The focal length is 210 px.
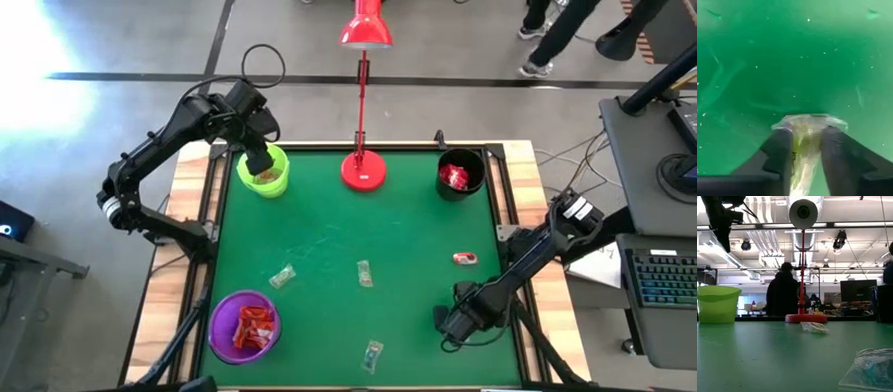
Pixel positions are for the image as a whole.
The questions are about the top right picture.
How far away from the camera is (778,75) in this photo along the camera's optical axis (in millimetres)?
93

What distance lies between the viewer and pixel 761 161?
65mm

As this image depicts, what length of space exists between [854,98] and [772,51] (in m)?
0.047

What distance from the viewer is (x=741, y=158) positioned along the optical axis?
0.370 feet

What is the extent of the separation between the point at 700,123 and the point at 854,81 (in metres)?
0.077

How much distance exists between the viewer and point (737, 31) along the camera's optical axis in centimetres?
8.2

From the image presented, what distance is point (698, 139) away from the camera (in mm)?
102

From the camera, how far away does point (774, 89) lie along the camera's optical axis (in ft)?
0.315

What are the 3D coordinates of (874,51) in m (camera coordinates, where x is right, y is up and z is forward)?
(0.036, 0.021, 0.094)

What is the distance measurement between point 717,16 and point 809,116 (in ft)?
0.197

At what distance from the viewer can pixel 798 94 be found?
99 millimetres

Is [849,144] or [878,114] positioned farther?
[878,114]

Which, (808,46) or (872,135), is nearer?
(808,46)

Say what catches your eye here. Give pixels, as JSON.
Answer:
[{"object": "clear candy", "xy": [808, 128]}]

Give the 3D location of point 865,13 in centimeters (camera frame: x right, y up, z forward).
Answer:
(2.9, 3.5, 8.6)

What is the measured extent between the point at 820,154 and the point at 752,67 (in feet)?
0.184

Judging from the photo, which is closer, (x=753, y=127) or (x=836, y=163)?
(x=836, y=163)

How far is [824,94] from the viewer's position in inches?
3.98
